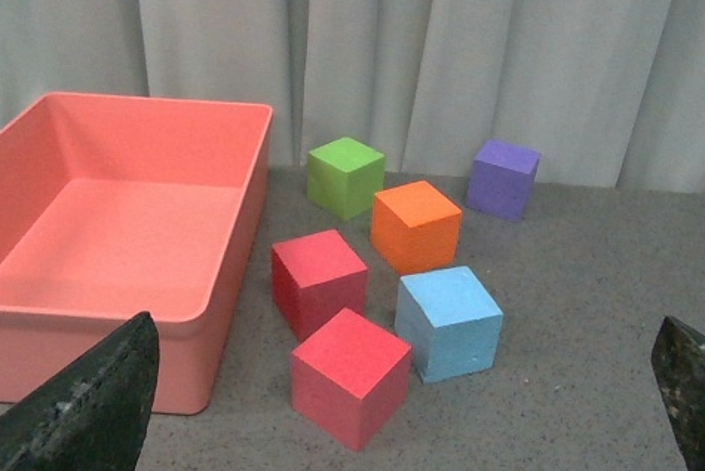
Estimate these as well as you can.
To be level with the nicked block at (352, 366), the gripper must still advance 20.8 cm.
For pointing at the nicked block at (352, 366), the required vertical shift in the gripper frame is down.
